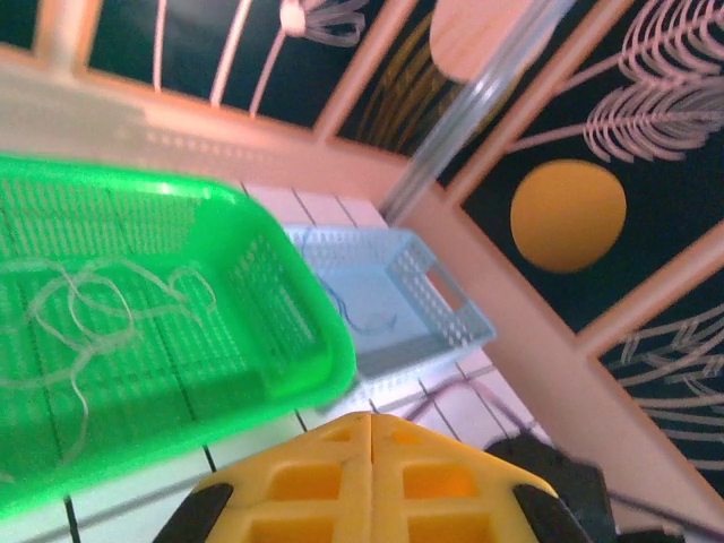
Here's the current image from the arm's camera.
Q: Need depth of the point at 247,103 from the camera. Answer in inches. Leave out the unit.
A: 22.9
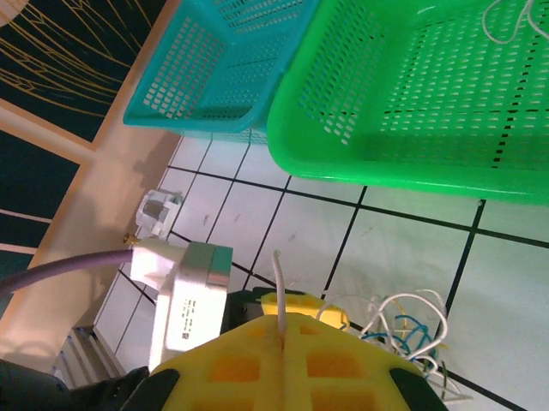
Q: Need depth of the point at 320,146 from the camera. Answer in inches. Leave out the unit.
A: 12.0
